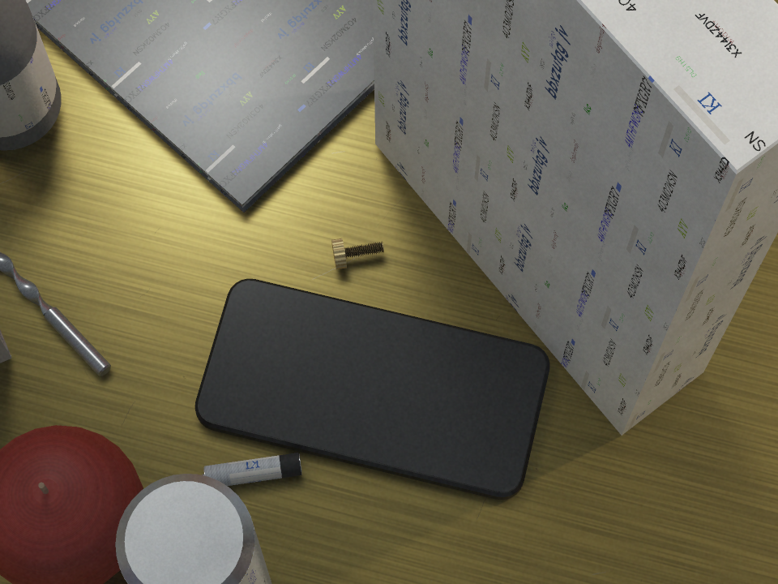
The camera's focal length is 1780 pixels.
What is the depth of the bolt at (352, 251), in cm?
85.4
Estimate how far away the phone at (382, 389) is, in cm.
83.1
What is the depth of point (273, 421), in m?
0.823
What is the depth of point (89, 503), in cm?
75.2
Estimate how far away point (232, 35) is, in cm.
89.1
